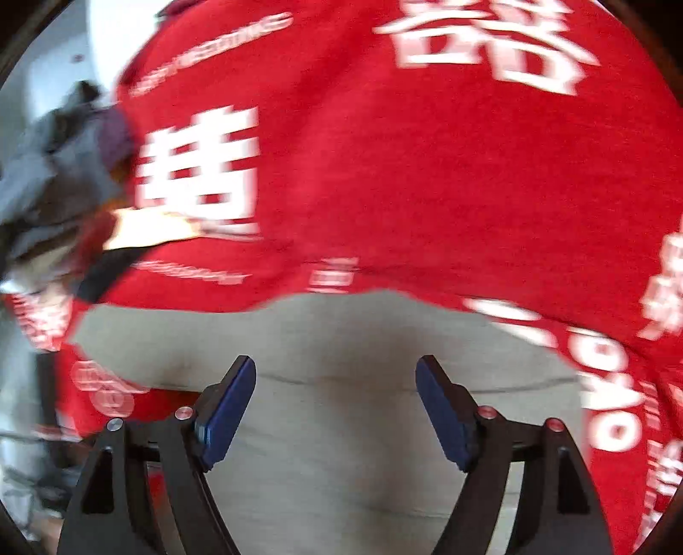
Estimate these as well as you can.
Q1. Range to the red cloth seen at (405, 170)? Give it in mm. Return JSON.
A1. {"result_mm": 267}

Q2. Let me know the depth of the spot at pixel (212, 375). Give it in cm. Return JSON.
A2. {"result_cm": 26.8}

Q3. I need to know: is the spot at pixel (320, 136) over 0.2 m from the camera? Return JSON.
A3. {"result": true}

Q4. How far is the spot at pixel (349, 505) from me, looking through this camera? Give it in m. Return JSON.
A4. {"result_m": 0.168}

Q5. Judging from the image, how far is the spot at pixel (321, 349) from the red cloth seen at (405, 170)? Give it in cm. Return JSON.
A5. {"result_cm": 22.2}

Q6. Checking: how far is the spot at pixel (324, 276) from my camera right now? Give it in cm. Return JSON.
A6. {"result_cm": 39.5}

